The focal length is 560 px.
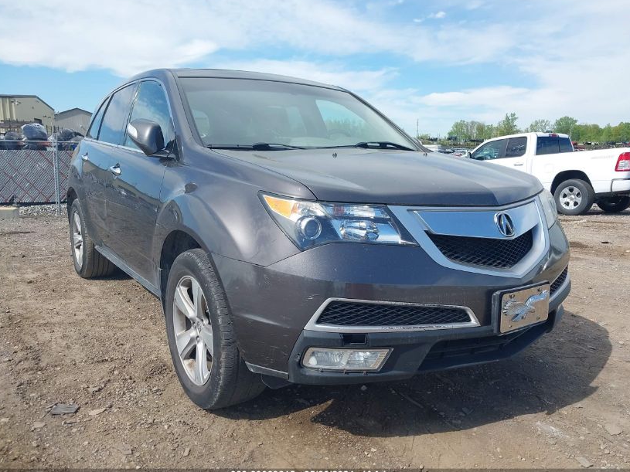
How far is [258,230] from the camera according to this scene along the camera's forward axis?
232cm

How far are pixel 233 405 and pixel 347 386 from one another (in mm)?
672

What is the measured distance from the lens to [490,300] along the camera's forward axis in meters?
2.32

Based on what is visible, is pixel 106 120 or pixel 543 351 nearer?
pixel 543 351

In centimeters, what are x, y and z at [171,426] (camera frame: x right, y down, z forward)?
(-68, 90, 265)

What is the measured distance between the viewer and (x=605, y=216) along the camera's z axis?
11.4 m

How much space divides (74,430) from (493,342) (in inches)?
77.4

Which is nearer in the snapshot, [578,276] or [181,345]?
[181,345]

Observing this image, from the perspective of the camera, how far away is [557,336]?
3.88 m

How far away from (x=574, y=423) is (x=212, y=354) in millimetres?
1766

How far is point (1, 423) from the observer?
2639mm

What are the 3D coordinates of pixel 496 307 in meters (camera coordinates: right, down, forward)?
(0.76, 0.30, 2.33)

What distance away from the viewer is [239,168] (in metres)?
2.59

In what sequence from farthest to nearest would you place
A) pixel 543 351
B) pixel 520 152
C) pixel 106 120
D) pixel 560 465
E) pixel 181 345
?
1. pixel 520 152
2. pixel 106 120
3. pixel 543 351
4. pixel 181 345
5. pixel 560 465

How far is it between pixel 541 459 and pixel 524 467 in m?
0.11

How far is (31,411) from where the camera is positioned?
2.77 meters

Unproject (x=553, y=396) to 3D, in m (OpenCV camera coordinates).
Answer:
(1.28, 0.86, 2.97)

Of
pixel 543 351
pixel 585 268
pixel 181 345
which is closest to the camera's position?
pixel 181 345

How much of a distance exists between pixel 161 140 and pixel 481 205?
1.79 meters

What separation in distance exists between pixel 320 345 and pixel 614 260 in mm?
5561

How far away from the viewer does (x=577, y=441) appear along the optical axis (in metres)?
2.52

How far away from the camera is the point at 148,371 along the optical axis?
3.27m

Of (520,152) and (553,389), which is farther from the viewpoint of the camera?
(520,152)
